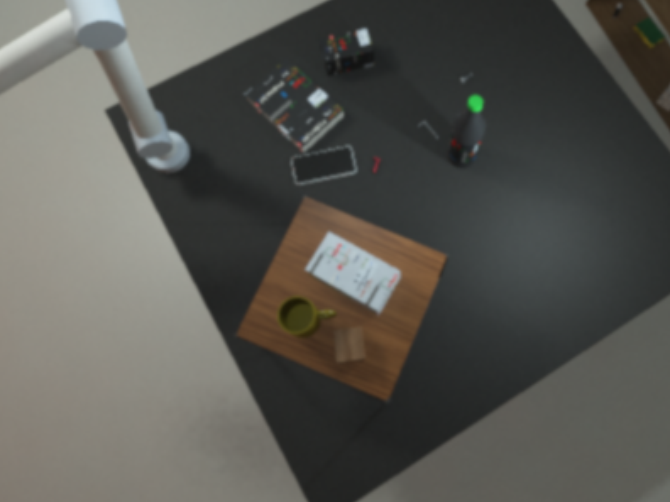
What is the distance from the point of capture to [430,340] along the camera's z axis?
4.761 ft

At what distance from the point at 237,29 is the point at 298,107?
3.297 feet

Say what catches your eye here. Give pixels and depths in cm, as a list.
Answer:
- box (354, 272): 120.7 cm
- mug (302, 316): 126.2 cm
- block (349, 345): 120.2 cm

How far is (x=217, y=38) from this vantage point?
241.1cm

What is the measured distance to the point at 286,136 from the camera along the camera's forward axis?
160.7 cm

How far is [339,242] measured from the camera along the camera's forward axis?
48.18 inches

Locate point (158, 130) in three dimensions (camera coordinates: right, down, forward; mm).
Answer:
(-403, -279, 1459)

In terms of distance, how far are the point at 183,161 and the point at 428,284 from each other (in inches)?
28.87

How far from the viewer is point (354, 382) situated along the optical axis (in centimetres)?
122.6

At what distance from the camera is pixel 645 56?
221.3cm

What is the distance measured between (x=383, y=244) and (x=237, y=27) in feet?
4.927

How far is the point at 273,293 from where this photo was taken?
1284 mm

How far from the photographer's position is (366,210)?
1541 mm

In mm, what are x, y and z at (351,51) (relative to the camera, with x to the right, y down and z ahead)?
(42, -520, 1566)

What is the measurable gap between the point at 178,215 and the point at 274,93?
39.6 cm
